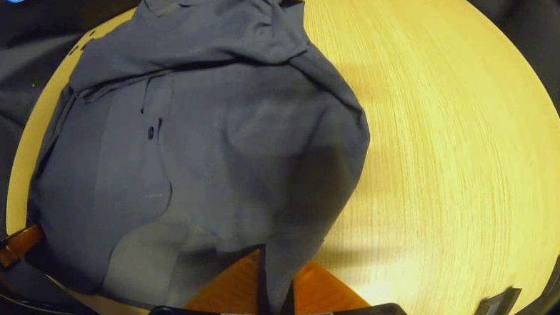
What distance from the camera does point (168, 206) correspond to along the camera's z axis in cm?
17.7

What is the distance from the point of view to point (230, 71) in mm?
229

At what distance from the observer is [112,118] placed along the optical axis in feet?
0.784

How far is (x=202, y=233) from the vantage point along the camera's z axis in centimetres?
15.7

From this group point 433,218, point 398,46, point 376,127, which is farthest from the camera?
point 398,46

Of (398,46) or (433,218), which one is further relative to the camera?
(398,46)

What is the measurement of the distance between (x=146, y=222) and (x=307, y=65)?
0.225 metres

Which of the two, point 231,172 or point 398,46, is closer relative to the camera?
point 231,172

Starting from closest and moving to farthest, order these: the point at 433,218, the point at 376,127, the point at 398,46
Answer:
the point at 433,218, the point at 376,127, the point at 398,46

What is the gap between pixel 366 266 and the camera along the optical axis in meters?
0.143

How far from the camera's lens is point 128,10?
439 mm

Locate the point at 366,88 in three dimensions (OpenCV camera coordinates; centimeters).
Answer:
(8.4, -7.5, 20.0)

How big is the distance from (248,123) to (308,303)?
0.163 m

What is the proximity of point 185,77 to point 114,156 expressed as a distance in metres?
0.134

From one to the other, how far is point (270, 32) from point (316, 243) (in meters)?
0.230

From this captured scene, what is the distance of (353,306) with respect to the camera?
71mm

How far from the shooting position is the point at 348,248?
5.95 inches

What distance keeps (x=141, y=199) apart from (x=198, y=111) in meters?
0.114

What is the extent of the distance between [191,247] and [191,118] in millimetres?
136

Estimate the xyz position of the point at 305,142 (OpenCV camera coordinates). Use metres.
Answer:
(0.020, -0.013, 0.176)

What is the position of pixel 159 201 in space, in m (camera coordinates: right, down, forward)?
(-0.108, 0.046, 0.182)

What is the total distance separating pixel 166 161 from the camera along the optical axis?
19.7cm

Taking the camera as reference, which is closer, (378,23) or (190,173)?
(190,173)
